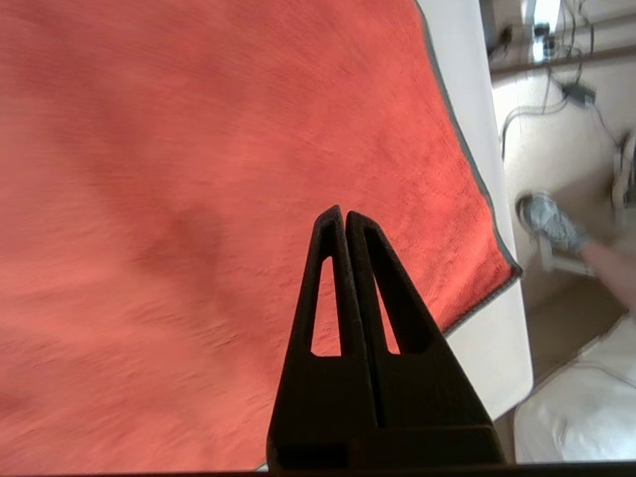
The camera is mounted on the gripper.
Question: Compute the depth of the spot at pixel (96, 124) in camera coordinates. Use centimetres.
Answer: Roughly 14.1 centimetres from the viewpoint.

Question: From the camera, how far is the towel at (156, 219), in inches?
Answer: The camera is 6.2 inches from the towel at (156, 219).

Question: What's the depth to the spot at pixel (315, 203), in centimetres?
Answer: Maybe 18.5 centimetres.

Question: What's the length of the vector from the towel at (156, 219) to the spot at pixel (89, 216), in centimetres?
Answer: The distance is about 2.2 centimetres.

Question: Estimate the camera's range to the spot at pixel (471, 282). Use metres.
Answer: 0.236 metres.

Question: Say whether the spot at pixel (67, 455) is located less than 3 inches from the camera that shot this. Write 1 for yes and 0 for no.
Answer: 0

